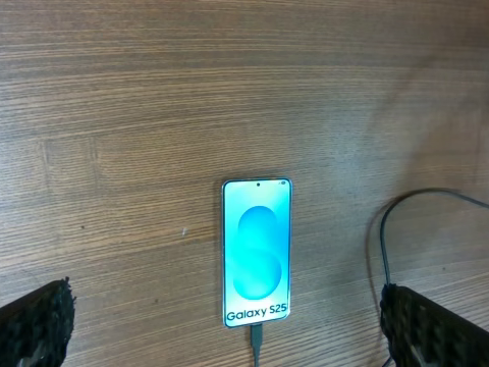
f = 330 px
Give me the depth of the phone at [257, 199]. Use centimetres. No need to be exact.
31 cm
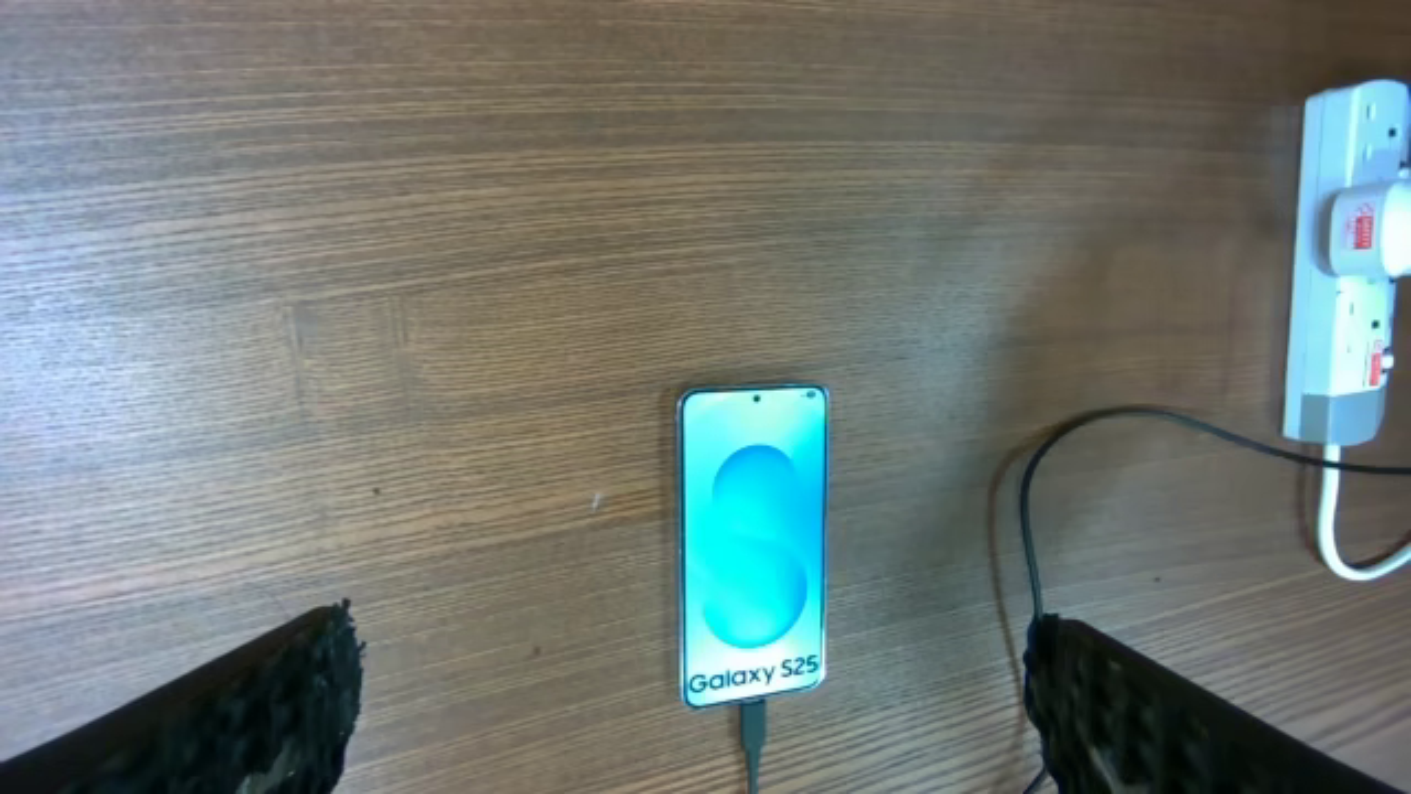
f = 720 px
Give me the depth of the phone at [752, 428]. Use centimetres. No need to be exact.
31 cm
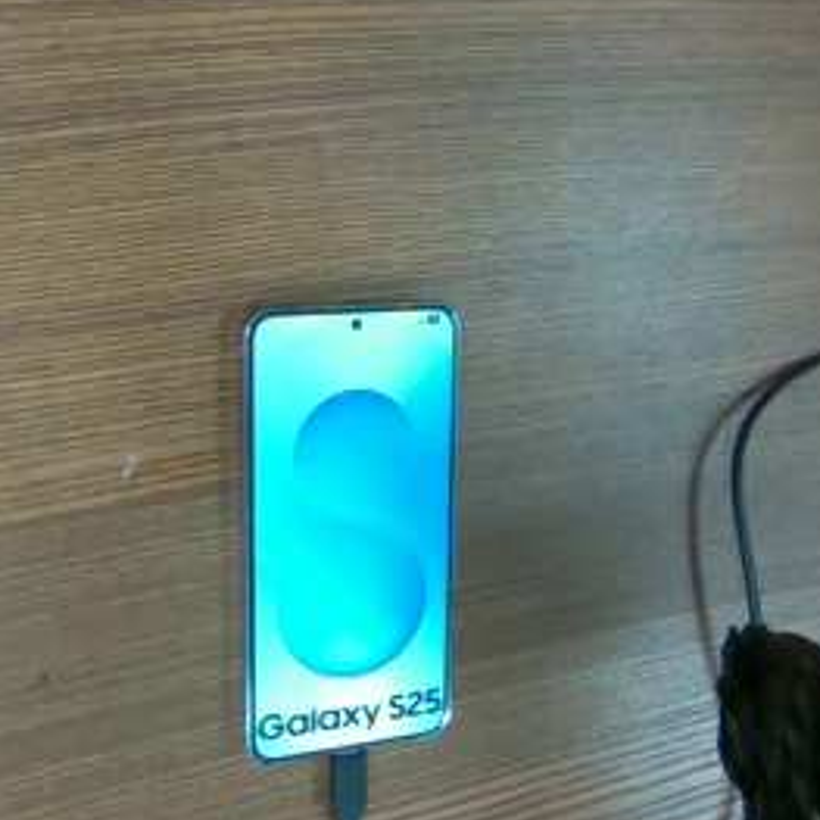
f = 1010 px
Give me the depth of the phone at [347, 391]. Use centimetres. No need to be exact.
31 cm
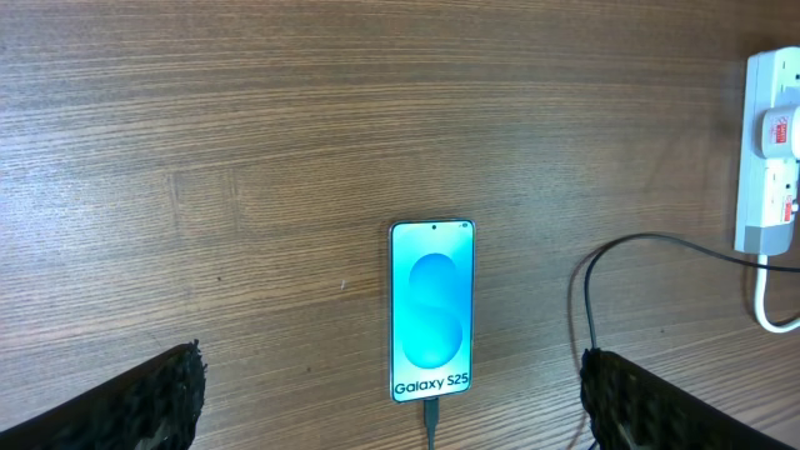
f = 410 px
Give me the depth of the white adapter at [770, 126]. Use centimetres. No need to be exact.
38 cm
